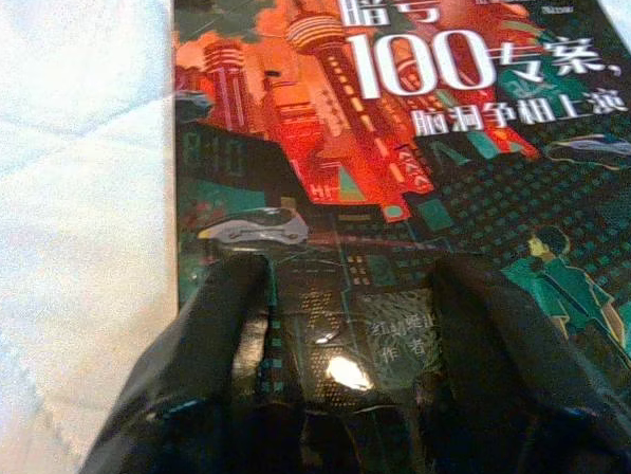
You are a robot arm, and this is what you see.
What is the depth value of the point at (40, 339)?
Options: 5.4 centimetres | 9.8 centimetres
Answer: 9.8 centimetres
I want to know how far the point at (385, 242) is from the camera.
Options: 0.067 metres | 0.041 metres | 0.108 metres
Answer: 0.108 metres
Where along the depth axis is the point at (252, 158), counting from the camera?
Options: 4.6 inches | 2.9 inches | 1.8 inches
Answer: 4.6 inches
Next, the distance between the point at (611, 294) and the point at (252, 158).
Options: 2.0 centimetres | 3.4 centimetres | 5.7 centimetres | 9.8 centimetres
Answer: 9.8 centimetres
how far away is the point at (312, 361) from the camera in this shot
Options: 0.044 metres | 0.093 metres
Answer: 0.093 metres
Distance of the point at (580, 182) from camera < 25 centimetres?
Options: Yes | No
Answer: Yes
